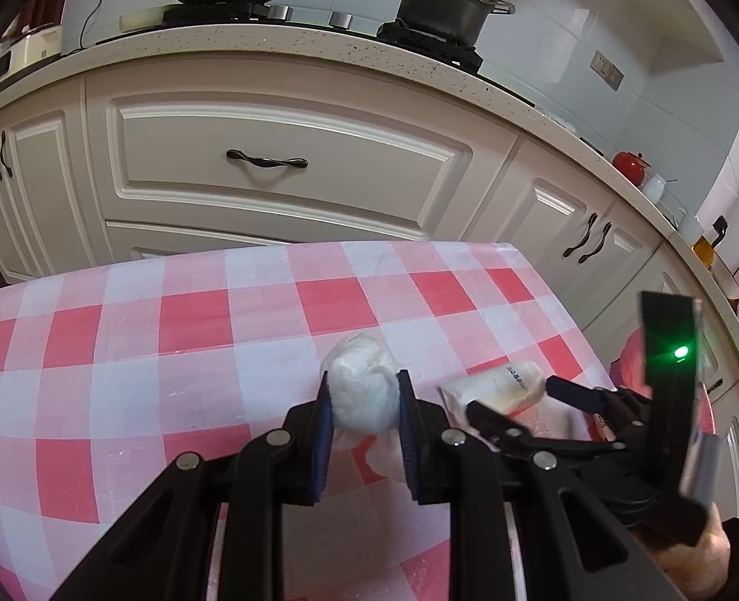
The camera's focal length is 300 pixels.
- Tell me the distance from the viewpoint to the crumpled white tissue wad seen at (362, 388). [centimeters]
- Roughly 10.9cm
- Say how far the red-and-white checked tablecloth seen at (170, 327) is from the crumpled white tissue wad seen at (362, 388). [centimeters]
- Roughly 16.3cm
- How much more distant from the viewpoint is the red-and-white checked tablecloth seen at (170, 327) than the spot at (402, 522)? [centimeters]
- Roughly 4.0cm
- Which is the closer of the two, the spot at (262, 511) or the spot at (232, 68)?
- The spot at (262, 511)
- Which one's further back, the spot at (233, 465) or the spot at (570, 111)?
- The spot at (570, 111)
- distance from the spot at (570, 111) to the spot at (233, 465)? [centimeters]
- Roughly 131.4cm
